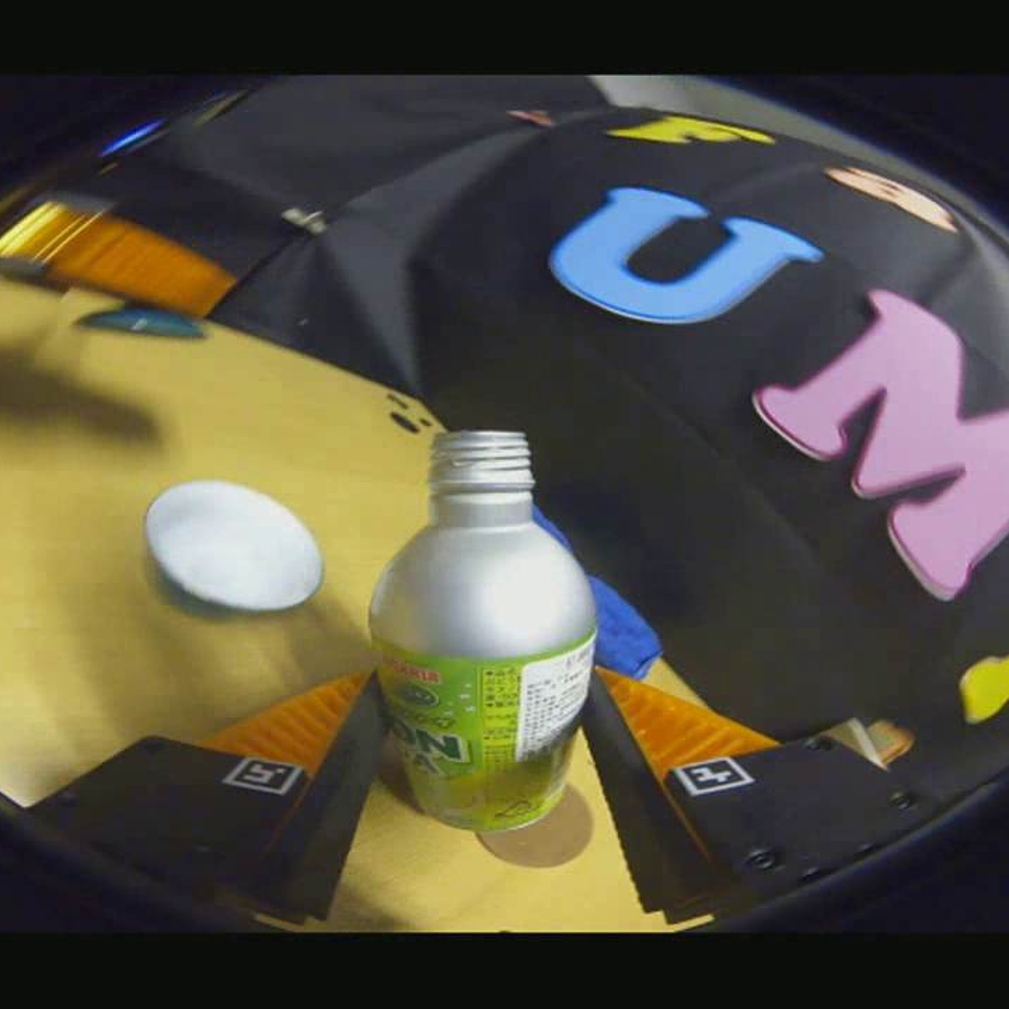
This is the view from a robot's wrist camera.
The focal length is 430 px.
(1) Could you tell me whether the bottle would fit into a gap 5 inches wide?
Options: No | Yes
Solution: Yes
